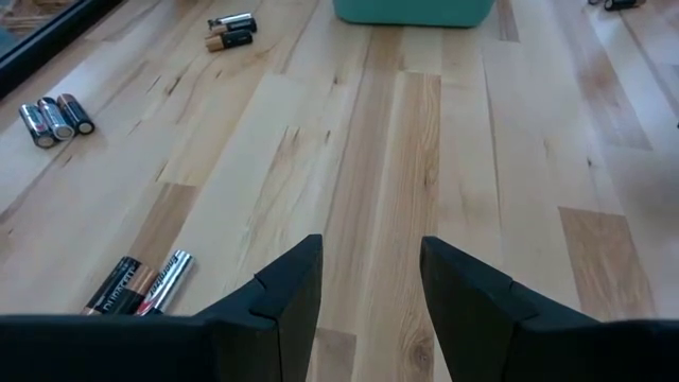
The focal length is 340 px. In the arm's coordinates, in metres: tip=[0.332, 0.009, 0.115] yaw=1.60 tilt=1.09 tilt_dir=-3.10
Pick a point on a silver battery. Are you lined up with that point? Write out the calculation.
Silver battery: pixel (173, 275)
Spot straight below the gripper: (366, 359)
Offset right in the picture ≈ -0.114 m
Offset up in the picture ≈ 0.042 m
Picture right, in the arm's axes = (cos(yaw), sin(yaw)) = (cos(1.60), sin(1.60)) = (-0.029, 1.000)
Picture up, in the arm's axes = (-sin(yaw), cos(yaw)) = (-1.000, -0.029)
Move = offset right × picture right + offset up × picture up = -0.114 × (-0.029, 1.000) + 0.042 × (-1.000, -0.029) = (-0.039, -0.115) m
Goal = tip + move = (0.332, 0.009) + (-0.039, -0.115) = (0.293, -0.106) m
Distance to move = √((-0.039)² + (-0.115)²) = 0.121 m
Lined up (within 0.02 m)? 0.121 ≥ 0.02, so no
